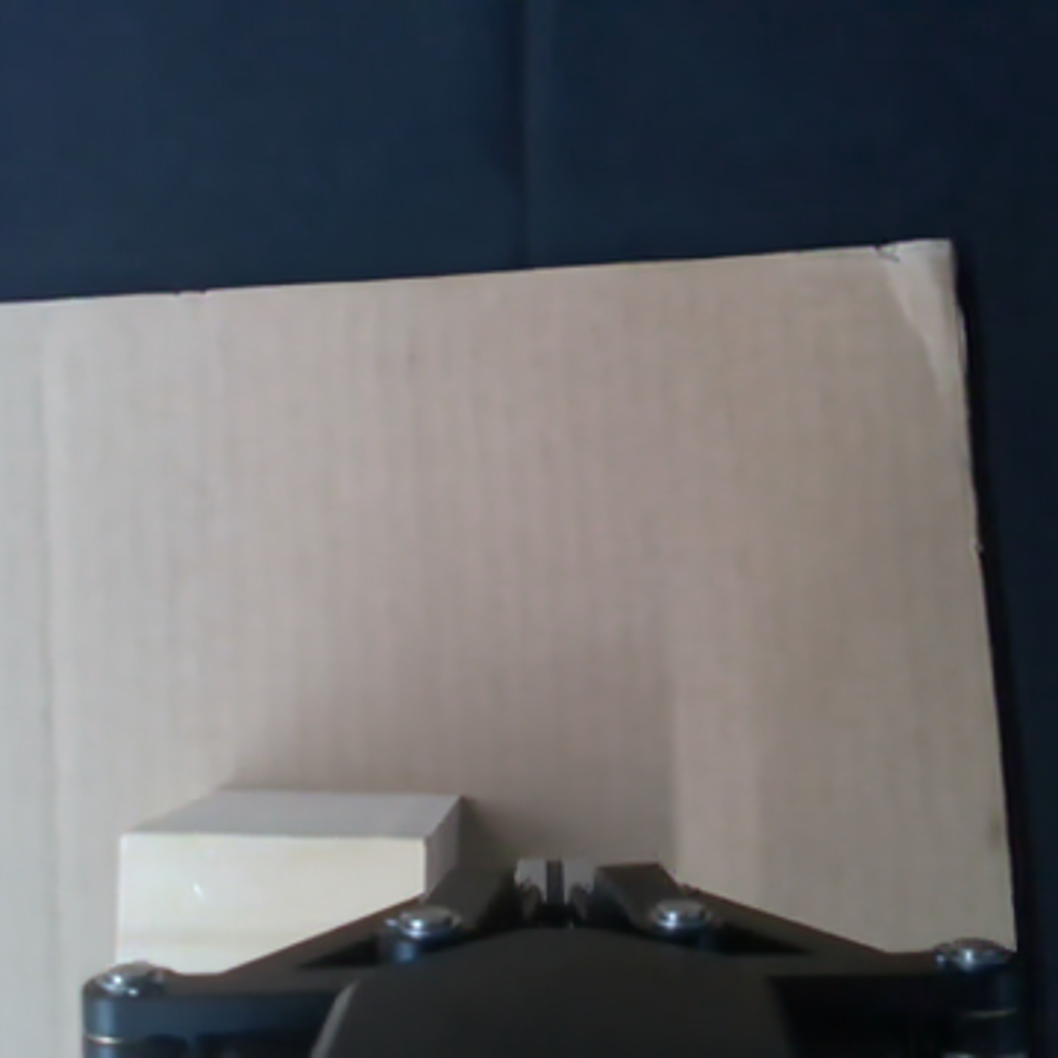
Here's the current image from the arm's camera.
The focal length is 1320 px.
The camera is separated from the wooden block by 25.9 centimeters.
